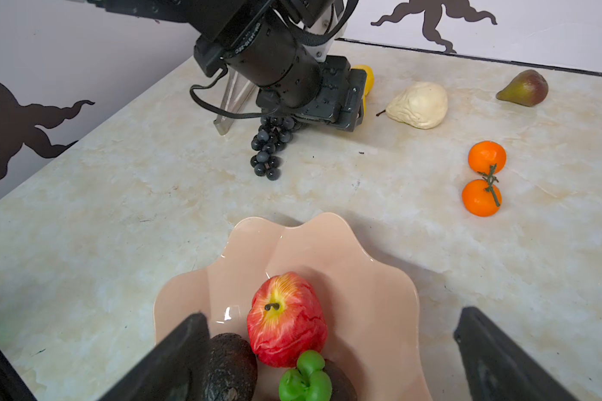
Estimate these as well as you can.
vertically in the picture, does the fruit bowl at pixel (365, 292) go down or up to reach the dark bumpy avocado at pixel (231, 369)? Format: JSON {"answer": "down"}
Taking the fruit bowl at pixel (365, 292) as the reference point, is the dark bumpy avocado to the right or to the left in the picture? Format: JSON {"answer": "left"}
In the photo, does the red apple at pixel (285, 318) sit to the right or to the left of the fingertips? Format: JSON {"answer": "left"}
